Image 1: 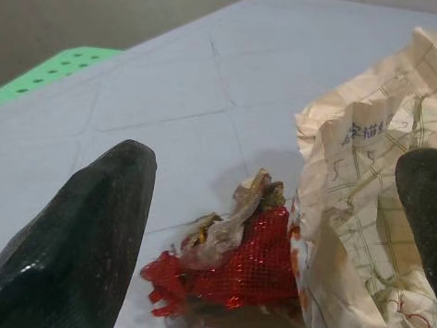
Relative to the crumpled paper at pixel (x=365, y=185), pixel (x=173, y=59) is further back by 25.1 cm.
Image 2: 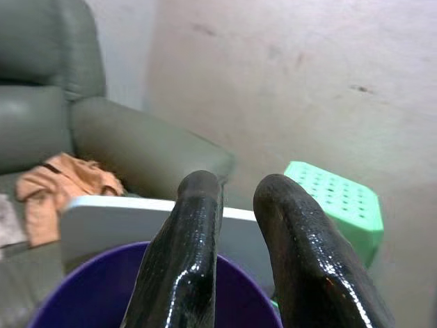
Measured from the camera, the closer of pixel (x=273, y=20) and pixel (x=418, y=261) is pixel (x=418, y=261).
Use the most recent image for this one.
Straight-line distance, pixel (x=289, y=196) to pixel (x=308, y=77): 95.8 cm.
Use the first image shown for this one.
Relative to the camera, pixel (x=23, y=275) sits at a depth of 5.8 cm.
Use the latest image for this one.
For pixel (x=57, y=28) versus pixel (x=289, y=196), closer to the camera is pixel (x=289, y=196).
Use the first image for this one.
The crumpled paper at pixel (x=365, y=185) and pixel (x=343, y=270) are 3.4 cm apart.
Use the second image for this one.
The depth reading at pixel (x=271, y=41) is 100.5 cm.
